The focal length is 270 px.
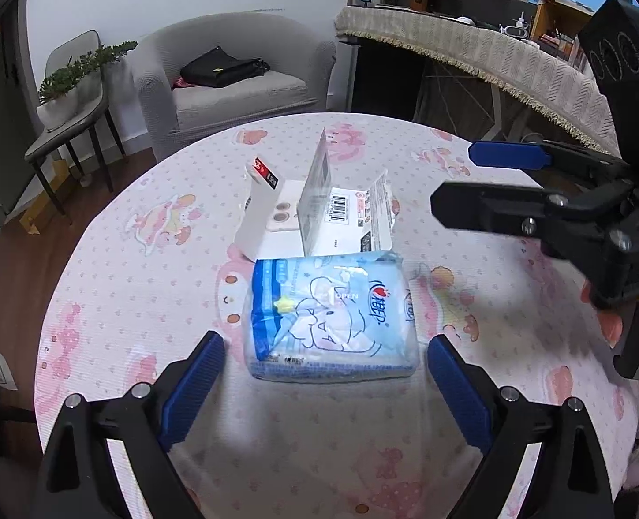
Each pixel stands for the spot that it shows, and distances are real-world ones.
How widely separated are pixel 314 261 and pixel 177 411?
86 millimetres

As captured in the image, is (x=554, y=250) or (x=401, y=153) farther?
(x=401, y=153)

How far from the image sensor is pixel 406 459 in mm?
87

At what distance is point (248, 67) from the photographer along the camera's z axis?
2.803 ft

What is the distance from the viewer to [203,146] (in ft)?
0.732

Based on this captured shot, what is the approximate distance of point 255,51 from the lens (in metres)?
0.903

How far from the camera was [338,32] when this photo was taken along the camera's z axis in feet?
3.706

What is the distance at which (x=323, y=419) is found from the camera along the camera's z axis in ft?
0.326

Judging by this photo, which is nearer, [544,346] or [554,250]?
[554,250]

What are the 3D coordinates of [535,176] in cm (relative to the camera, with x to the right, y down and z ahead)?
(84.8, -32.8, 77.7)

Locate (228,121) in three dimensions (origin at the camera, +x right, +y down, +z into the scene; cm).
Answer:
(-30.5, -45.9, 78.6)

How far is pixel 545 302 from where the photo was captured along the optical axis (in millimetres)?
136

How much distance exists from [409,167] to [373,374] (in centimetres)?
17.8

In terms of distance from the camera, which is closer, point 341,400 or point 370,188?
point 341,400

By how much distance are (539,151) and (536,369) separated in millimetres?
137

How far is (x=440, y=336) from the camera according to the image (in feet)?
0.353

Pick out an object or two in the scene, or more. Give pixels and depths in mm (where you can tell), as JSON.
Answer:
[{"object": "grey side chair", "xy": [89, 118]}, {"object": "blue tissue pack", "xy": [330, 317], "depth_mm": 109}, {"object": "round table", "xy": [119, 286], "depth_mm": 130}, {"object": "grey armchair", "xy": [229, 87], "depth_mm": 798}, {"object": "opened white carton", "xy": [326, 215], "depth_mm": 171}, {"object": "fringed cloth-covered desk", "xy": [480, 57], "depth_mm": 557}]

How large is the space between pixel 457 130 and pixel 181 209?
4.889 ft
